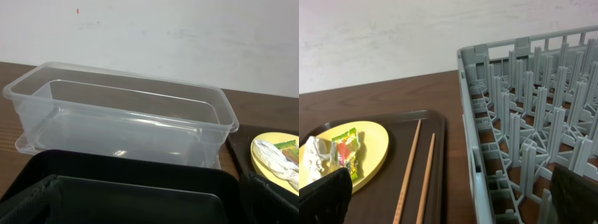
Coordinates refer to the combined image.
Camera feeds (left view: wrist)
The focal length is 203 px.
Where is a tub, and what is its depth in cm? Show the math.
Position in the image: (123, 118)
Edge pixels: (14, 106), (238, 123)
Apparent span = √((238 − 14)² + (123 − 106)²) = 225 px
Actual span ≈ 29.7 cm
Distance from the camera = focal length × actual span ÷ apparent span = 203 × 29.7 ÷ 225 = 26.8 cm
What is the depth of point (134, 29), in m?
0.537
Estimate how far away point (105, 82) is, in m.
0.373
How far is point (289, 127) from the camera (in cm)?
47.4
